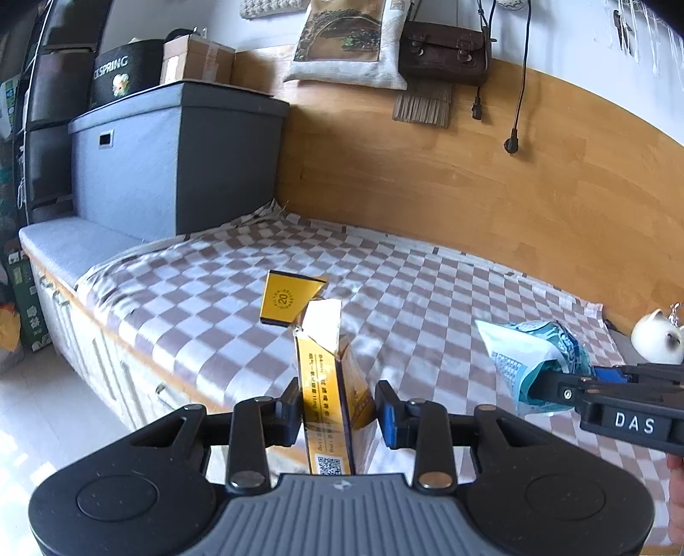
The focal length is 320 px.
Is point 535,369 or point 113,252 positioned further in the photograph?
point 113,252

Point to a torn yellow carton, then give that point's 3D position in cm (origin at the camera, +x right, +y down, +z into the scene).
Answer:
[331, 385], at (-0.4, 2.8, 12.0)

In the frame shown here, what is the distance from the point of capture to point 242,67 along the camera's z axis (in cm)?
74.2

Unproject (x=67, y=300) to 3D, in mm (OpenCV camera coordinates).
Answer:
(-568, -25, 479)

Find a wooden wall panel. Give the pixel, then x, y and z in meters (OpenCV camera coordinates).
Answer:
(470, 179), at (0.299, -0.309, 0.654)

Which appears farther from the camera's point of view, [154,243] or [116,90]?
[116,90]

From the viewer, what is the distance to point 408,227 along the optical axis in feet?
2.520

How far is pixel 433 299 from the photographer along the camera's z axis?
563mm

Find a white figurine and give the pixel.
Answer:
[655, 338]

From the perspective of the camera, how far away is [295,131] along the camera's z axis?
77.3 centimetres

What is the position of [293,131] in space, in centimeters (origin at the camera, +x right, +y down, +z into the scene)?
(-13.4, -50.1, 77.6)

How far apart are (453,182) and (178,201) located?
61.1 cm

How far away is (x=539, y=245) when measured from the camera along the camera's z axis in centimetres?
64.1

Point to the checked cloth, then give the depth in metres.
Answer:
[239, 294], 0.469 metres

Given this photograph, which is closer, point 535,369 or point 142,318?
point 535,369

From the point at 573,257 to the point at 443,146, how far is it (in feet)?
1.343

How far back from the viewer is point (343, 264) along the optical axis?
0.646m

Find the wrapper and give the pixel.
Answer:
(530, 363)

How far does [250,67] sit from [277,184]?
410 mm

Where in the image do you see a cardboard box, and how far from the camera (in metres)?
(196, 58), 0.613 metres

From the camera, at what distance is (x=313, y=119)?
29.12 inches

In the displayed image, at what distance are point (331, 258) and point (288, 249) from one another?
0.097 m

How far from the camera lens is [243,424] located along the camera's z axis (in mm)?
84
